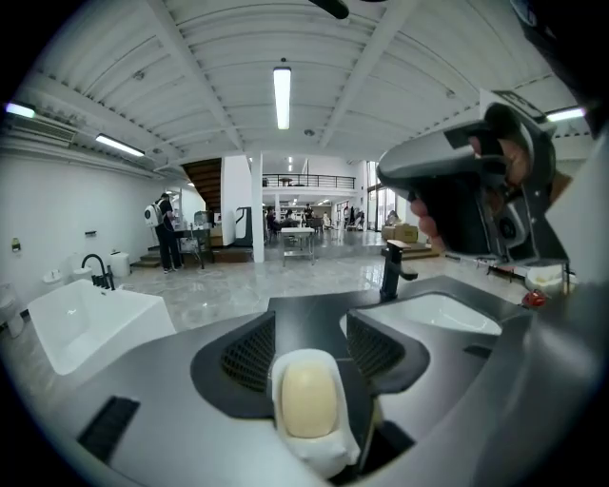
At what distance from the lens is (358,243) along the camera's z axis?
411.8 cm

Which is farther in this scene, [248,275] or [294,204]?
[294,204]

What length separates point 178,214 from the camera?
4061mm

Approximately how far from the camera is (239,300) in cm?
171.0

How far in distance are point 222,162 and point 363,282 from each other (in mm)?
4172

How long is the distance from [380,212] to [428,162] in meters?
7.025

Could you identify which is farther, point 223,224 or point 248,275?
point 223,224

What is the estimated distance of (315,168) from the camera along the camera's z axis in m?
5.738

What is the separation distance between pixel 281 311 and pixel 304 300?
8.5 cm

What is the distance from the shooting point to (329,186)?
600.4 centimetres

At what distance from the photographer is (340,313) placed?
0.371 metres

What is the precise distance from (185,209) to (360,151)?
587.7cm

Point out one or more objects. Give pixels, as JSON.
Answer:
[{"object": "soap dish", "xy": [327, 459]}]

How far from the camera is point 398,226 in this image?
14.104ft

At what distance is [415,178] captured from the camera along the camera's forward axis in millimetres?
88

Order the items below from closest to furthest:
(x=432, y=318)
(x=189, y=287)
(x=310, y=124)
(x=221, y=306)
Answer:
(x=432, y=318), (x=221, y=306), (x=189, y=287), (x=310, y=124)

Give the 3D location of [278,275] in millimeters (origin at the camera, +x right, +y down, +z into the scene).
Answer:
(-513, 603, 2567)

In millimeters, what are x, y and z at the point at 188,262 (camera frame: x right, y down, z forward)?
(-2858, 501, 2916)
